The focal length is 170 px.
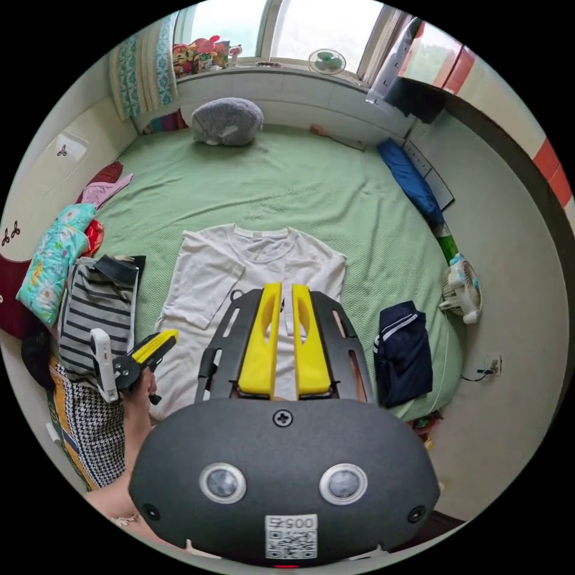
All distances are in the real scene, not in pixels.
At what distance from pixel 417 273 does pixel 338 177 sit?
2.029 ft

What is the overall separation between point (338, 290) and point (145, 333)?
65.2 centimetres

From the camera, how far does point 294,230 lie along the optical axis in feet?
1.893

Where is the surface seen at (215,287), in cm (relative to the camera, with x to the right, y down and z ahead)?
(-22.9, -0.9, 49.1)

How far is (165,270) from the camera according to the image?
48.1 cm

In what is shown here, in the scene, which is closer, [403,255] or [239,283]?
[239,283]

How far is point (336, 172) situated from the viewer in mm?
763

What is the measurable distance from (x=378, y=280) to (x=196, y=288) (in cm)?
63.2

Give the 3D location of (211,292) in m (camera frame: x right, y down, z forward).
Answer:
(-0.241, 0.006, 0.485)

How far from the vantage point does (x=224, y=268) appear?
0.510m

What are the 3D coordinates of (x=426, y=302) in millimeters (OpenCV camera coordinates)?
(575, 51, 560)

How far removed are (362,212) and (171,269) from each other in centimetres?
80.9

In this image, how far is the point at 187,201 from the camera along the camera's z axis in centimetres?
58.1

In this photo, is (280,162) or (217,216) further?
(280,162)

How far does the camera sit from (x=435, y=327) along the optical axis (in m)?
0.531

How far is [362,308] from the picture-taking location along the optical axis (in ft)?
1.716

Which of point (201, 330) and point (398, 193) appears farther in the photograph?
point (398, 193)

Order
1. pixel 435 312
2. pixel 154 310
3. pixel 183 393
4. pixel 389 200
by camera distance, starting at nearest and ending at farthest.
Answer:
pixel 183 393 < pixel 154 310 < pixel 435 312 < pixel 389 200

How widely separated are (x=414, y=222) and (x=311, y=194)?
59.4cm

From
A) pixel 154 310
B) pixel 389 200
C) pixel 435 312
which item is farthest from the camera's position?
pixel 389 200

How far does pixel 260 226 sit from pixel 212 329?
0.389m

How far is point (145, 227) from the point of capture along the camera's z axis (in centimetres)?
51.8

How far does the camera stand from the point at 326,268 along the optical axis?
53.5 centimetres
